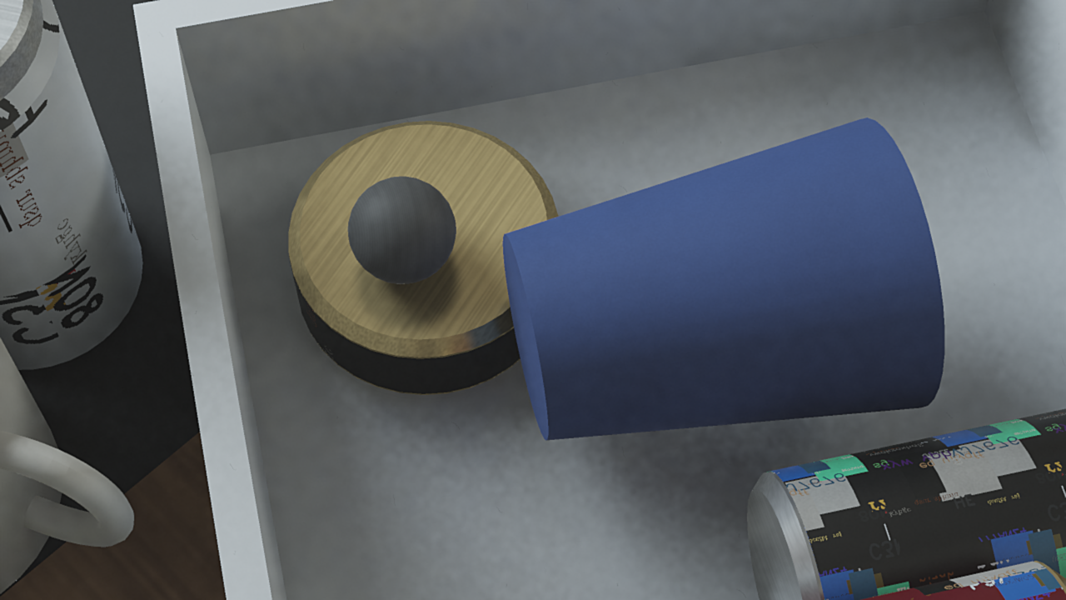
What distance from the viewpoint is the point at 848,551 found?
0.496 metres

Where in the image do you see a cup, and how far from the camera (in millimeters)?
[734,294], 505 millimeters

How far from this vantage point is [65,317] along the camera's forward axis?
22.46 inches

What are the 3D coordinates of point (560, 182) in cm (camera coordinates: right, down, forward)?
(0.9, -3.9, 62.6)

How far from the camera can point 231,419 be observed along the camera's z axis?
50.6cm

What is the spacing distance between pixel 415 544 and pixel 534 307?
0.100 metres

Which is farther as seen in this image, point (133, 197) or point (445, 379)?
point (133, 197)

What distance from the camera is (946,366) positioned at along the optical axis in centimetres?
59.6

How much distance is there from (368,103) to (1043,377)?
0.238 metres

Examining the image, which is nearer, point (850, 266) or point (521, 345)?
point (850, 266)

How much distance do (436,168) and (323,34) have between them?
55 mm

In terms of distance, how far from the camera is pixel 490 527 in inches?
22.39

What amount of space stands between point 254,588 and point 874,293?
18.3 centimetres

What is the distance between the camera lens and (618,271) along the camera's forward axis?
50.8 centimetres

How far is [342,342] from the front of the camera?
1.867ft

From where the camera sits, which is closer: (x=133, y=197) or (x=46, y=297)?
(x=46, y=297)

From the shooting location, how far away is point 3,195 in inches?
19.90

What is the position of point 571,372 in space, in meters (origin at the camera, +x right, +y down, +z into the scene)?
(0.011, 0.020, 0.508)
